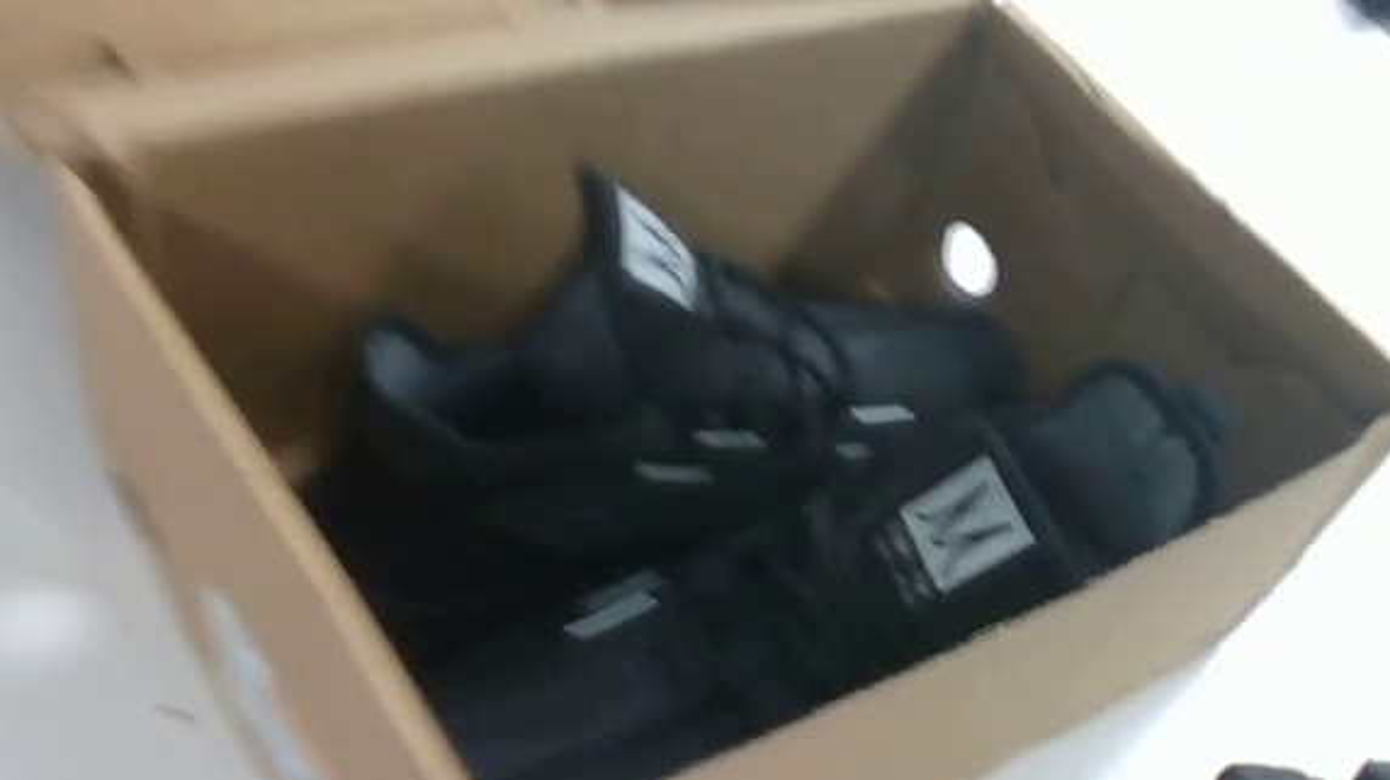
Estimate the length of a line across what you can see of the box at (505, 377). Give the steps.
Actual size: about 31.9 cm
Edges: (166, 569), (1068, 60)
Apparent size = sqrt((1068 - 166)^2 + (569 - 60)^2) = 1036 px
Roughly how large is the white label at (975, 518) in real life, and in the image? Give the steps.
Actual size: about 2.9 cm
Edges: (918, 550), (1012, 498)
Apparent size = sqrt((1012 - 918)^2 + (550 - 498)^2) = 107 px
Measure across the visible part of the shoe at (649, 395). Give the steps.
Actual size: about 9.0 cm
Edges: (584, 251), (714, 539)
Apparent size = sqrt((714 - 584)^2 + (539 - 251)^2) = 316 px
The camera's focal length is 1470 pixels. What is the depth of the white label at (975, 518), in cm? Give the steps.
Depth = focal length * actual size / apparent size = 1470 * 2.9 / 107 = 39.8 cm
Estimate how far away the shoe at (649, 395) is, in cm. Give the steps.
Depth = focal length * actual size / apparent size = 1470 * 9.0 / 316 = 41.9 cm
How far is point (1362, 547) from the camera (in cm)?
54.9
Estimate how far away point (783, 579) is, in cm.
42.7
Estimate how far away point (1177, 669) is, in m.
0.500
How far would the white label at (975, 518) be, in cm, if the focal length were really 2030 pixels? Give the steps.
Depth = focal length * actual size / apparent size = 2030 * 2.9 / 107 = 55.0 cm
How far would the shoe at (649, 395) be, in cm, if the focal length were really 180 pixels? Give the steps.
Depth = focal length * actual size / apparent size = 180 * 9.0 / 316 = 5.1 cm
